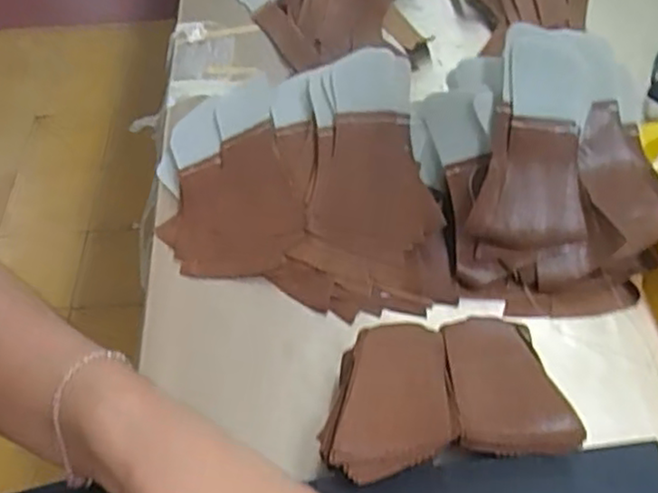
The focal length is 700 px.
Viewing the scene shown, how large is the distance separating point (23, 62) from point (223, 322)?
151.6cm

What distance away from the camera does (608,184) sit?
48.5cm

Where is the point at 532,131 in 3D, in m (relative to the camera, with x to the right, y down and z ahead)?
(0.138, -0.078, 0.476)

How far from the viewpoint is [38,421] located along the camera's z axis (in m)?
0.293

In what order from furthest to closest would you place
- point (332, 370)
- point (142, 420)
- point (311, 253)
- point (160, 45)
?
1. point (160, 45)
2. point (311, 253)
3. point (332, 370)
4. point (142, 420)

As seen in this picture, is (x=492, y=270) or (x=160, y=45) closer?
(x=492, y=270)

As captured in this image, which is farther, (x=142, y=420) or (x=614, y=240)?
(x=614, y=240)

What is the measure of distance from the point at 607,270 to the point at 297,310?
218 millimetres

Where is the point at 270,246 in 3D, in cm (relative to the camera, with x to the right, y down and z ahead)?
(-4.2, 0.0, 50.3)

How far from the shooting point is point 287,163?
1.706ft

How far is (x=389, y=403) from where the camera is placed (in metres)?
0.387

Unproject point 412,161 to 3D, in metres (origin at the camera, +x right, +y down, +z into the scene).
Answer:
(0.062, -0.063, 0.520)

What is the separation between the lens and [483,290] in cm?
48.9

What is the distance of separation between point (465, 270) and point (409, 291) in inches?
1.65

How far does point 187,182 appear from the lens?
21.56 inches

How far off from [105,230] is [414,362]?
1278mm

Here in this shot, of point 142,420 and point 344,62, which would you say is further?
point 344,62

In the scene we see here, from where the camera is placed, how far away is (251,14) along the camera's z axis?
0.713 meters

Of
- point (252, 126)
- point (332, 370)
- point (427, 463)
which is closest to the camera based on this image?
point (427, 463)

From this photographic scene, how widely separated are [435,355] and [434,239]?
0.108 metres

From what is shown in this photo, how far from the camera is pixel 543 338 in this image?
46.5cm

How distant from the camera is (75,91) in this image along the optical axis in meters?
1.724

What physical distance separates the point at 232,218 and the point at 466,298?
0.181 meters
